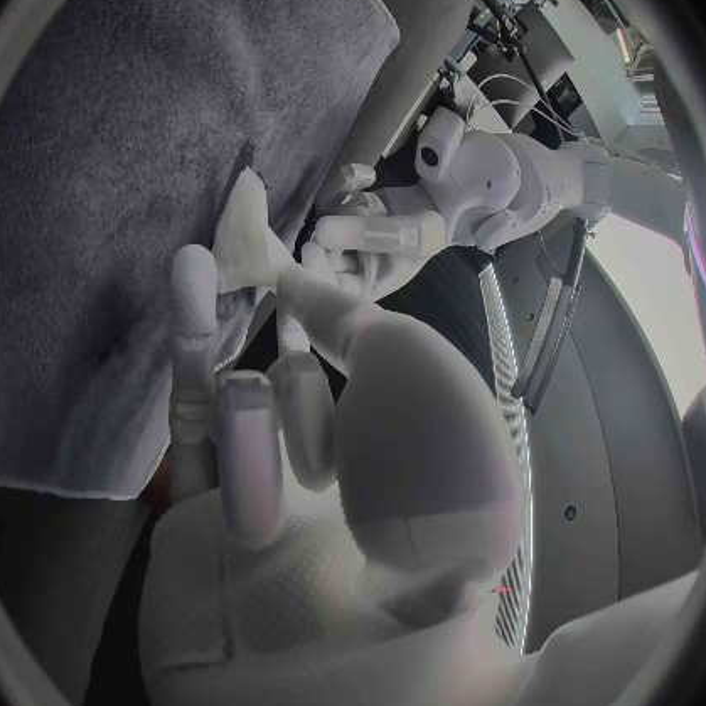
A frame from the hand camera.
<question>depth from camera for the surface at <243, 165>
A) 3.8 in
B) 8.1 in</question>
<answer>A)</answer>
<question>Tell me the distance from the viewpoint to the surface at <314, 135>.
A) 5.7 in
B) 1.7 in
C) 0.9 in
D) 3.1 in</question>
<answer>A)</answer>
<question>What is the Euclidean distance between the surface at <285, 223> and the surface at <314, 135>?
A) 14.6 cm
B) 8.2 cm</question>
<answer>B)</answer>
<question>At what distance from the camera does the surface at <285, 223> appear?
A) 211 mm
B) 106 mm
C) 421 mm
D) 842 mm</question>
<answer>A)</answer>
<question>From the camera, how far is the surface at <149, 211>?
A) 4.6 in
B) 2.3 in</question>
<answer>B)</answer>
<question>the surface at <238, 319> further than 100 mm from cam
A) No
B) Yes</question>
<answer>B)</answer>
